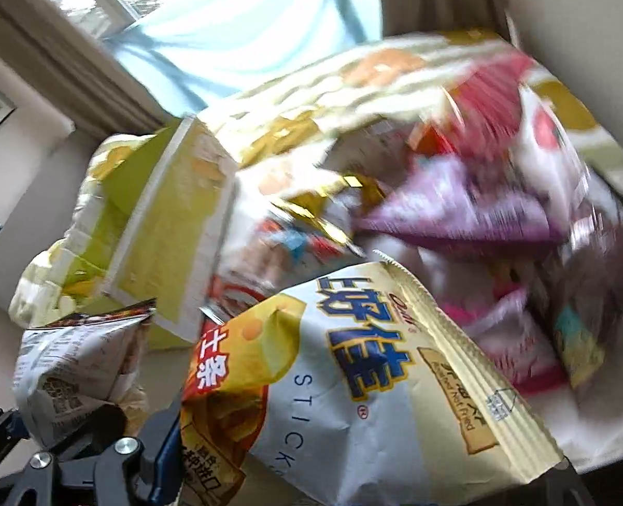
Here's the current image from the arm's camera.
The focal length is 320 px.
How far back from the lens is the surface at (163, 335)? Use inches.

11.2

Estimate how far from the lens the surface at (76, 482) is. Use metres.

0.052

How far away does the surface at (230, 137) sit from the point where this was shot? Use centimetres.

101.6

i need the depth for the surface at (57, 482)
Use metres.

0.050

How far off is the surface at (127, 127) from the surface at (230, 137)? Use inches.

33.2

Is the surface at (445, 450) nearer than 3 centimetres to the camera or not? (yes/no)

no

